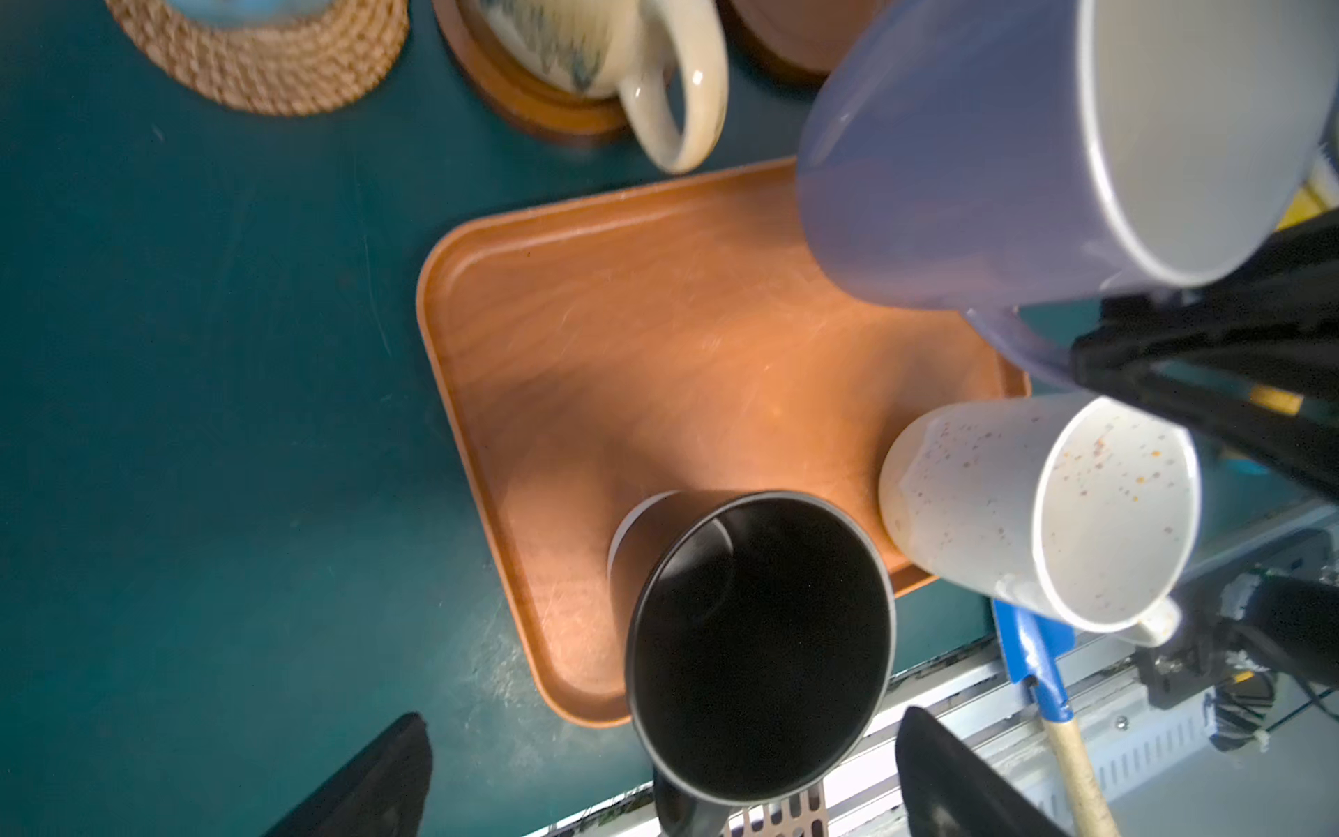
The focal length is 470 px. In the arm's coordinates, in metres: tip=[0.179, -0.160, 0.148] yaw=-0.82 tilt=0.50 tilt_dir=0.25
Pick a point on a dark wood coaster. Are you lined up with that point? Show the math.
Dark wood coaster: pixel (528, 109)
Spot straight below the gripper: (633, 629)
Gap right in the image ~ -0.027 m
Gap up in the image ~ 0.177 m
Image right, in the arm's axes = (cos(yaw), sin(yaw)) = (cos(-0.82), sin(-0.82)) = (0.682, -0.731)
Image up, in the arm's axes = (-sin(yaw), cos(yaw)) = (0.731, 0.682)
Move = gap right * image right + gap up * image up = -0.027 * (0.682, -0.731) + 0.177 * (0.731, 0.682) = (0.111, 0.140) m
Goal = tip + move = (0.179, -0.160) + (0.111, 0.140) = (0.290, -0.020) m
Distance to move = sqrt(0.111**2 + 0.140**2) = 0.179 m
Lined up (within 0.02 m)? 0.179 >= 0.02, so no
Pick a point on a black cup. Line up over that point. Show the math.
Black cup: pixel (757, 653)
Spot straight below the gripper: (633, 629)
Gap right in the image ~ 0.062 m
Gap up in the image ~ -0.037 m
Image right, in the arm's axes = (cos(yaw), sin(yaw)) = (cos(-0.82), sin(-0.82)) = (0.682, -0.731)
Image up, in the arm's axes = (-sin(yaw), cos(yaw)) = (0.731, 0.682)
Move = gap right * image right + gap up * image up = 0.062 * (0.682, -0.731) + (-0.037) * (0.731, 0.682) = (0.015, -0.071) m
Goal = tip + move = (0.179, -0.160) + (0.015, -0.071) = (0.194, -0.231) m
Distance to move = sqrt(0.015**2 + (-0.071)**2) = 0.073 m
Already lined up (within 0.02 m)? 0.073 >= 0.02, so no
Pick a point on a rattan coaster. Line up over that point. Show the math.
Rattan coaster: pixel (267, 65)
Spot straight below the gripper: (633, 629)
Gap right in the image ~ -0.125 m
Gap up in the image ~ 0.182 m
Image right, in the arm's axes = (cos(yaw), sin(yaw)) = (cos(-0.82), sin(-0.82)) = (0.682, -0.731)
Image up, in the arm's axes = (-sin(yaw), cos(yaw)) = (0.731, 0.682)
Move = gap right * image right + gap up * image up = -0.125 * (0.682, -0.731) + 0.182 * (0.731, 0.682) = (0.048, 0.215) m
Goal = tip + move = (0.179, -0.160) + (0.048, 0.215) = (0.227, 0.055) m
Distance to move = sqrt(0.048**2 + 0.215**2) = 0.220 m
Already lined up (within 0.02 m)? 0.220 >= 0.02, so no
